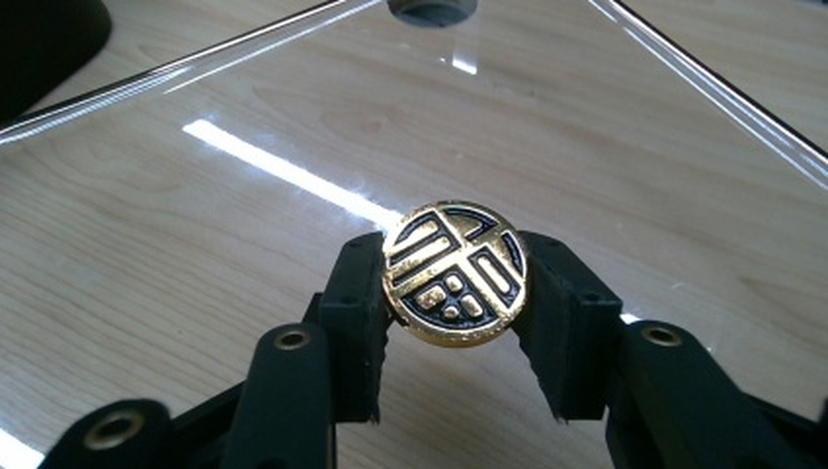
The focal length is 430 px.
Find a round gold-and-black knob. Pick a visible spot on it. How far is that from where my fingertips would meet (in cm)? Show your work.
Where the fingertips would meet: at (446, 259), depth ≈ 11.2 cm
Round gold-and-black knob: at (455, 272), depth ≈ 8.9 cm
Ahead = object depth - fingertip depth = 8.9 - 11.2 = -2.3 cm
Right of the fingertips ≈ 0.0 cm
Down from the fingertips ≈ 0.1 cm
Distance = sqrt(ahead^2 + right^2 + down^2) = sqrt((-2.3)^2 + 0.0^2 + 0.1^2) = 2.3 cm
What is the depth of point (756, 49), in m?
0.214
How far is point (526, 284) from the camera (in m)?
0.087
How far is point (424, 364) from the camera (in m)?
0.140
